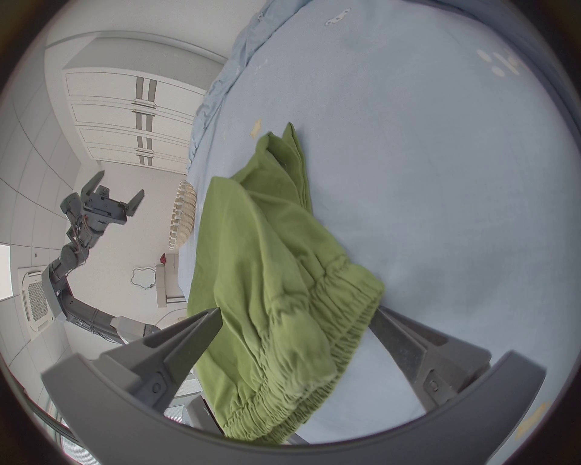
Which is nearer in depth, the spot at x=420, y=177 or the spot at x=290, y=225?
spot at x=420, y=177

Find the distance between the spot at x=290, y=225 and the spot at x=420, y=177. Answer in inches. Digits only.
3.4

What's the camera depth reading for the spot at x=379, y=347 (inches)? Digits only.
2.9

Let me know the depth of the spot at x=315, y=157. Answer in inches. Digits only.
4.9

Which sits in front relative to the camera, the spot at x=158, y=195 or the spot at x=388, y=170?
spot at x=388, y=170

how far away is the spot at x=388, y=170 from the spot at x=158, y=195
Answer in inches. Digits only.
119.1

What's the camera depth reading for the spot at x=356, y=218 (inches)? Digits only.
3.8

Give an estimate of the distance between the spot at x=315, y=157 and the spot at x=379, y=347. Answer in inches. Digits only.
5.8

